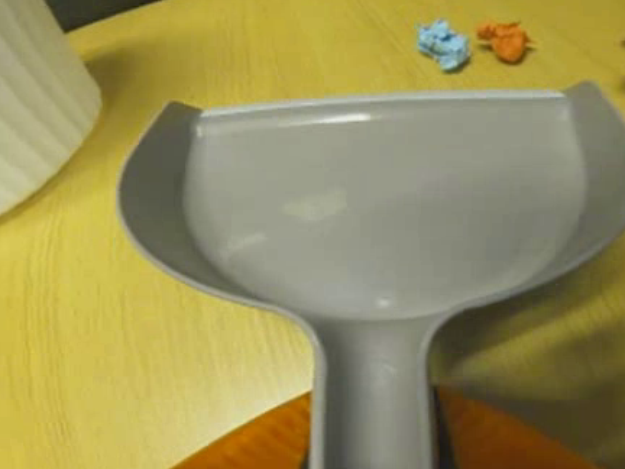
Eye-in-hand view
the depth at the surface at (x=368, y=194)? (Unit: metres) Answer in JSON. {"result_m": 0.199}
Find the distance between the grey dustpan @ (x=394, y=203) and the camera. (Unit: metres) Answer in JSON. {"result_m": 0.194}
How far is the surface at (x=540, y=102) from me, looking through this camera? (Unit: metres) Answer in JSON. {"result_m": 0.200}
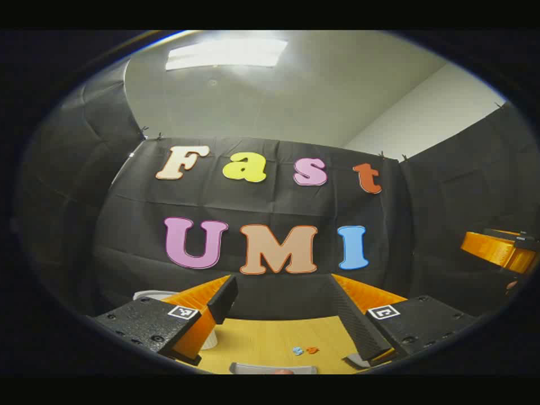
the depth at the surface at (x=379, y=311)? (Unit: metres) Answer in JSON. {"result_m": 0.059}
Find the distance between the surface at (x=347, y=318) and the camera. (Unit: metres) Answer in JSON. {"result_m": 0.079}
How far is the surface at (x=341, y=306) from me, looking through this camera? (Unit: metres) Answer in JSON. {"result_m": 0.092}
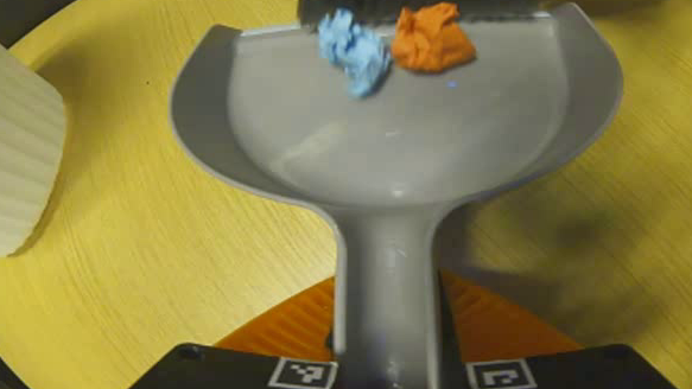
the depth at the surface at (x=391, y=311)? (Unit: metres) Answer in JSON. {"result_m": 0.116}
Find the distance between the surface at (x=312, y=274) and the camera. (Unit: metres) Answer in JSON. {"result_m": 0.186}
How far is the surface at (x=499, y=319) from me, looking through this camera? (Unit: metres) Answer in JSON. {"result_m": 0.101}
